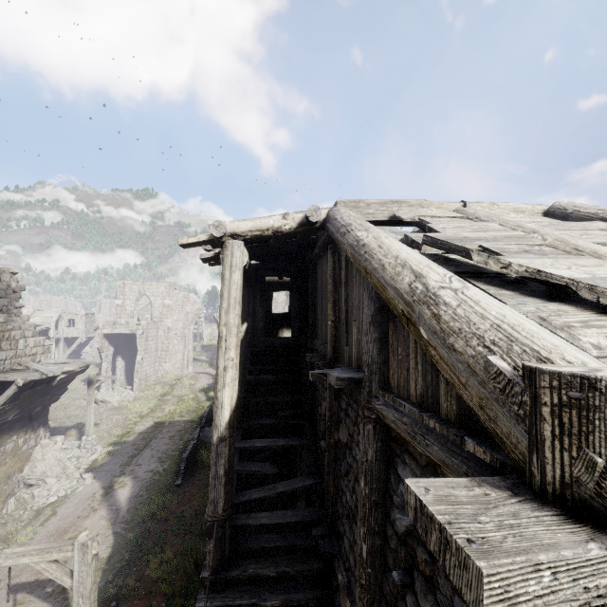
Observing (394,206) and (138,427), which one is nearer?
(394,206)

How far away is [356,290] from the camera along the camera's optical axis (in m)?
4.59

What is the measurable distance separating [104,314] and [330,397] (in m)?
81.1

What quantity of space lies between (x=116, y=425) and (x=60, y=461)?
6.32 metres

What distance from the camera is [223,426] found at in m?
5.57

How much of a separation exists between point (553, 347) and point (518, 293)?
1150mm

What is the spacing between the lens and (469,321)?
6.07 feet

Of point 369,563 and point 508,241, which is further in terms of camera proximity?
point 508,241

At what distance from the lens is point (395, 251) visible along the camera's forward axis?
3.18 metres

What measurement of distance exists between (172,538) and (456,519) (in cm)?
1480

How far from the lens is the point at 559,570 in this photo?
0.86 m

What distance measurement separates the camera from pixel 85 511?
42.9 feet

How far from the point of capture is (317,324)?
792 centimetres

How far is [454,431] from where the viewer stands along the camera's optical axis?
1968mm

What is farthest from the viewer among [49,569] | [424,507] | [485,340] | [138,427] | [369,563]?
[138,427]

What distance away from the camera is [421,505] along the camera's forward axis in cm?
117

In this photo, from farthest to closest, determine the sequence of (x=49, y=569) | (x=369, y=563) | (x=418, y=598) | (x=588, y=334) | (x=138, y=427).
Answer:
(x=138, y=427)
(x=49, y=569)
(x=369, y=563)
(x=418, y=598)
(x=588, y=334)

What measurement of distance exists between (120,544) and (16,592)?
9.37 ft

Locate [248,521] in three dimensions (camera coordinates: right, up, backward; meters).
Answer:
(-1.11, -4.34, -6.05)

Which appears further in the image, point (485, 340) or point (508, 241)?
point (508, 241)

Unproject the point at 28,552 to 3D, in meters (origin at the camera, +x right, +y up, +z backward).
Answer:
(-4.89, -4.43, -5.40)

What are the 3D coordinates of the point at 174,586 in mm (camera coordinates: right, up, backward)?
(-4172, -9190, -9852)

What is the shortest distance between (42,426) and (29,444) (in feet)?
3.45
